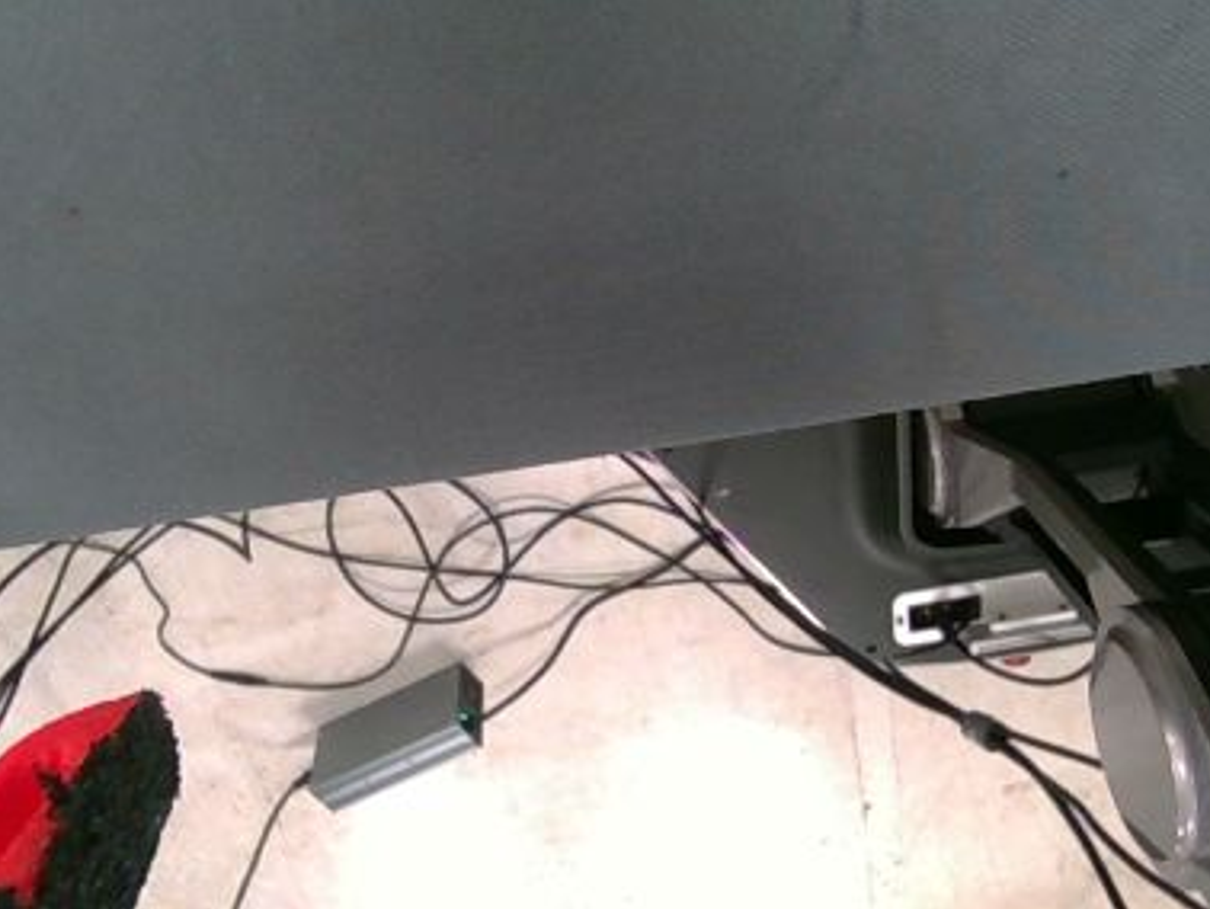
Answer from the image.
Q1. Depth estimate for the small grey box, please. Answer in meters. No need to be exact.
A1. About 1.4 m.

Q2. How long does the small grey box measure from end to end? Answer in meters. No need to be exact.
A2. About 0.2 m.

